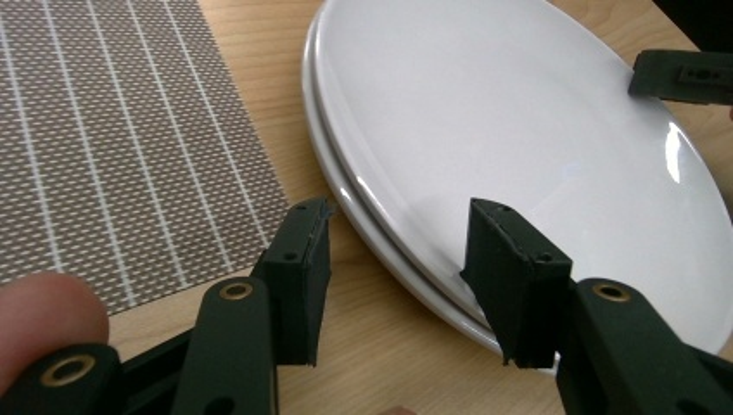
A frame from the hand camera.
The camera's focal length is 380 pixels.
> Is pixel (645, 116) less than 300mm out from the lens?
yes
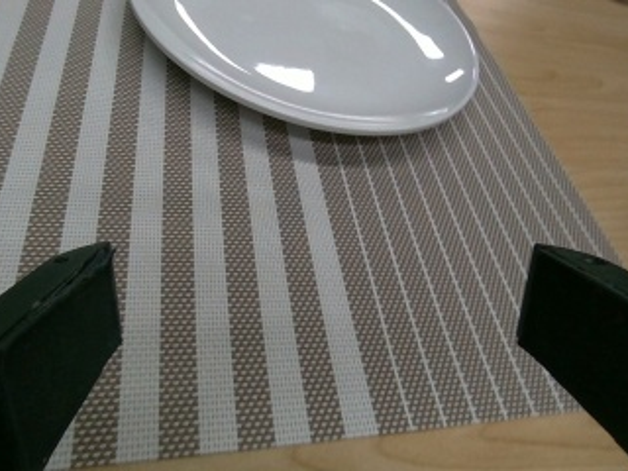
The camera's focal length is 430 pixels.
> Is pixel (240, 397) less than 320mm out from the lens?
yes
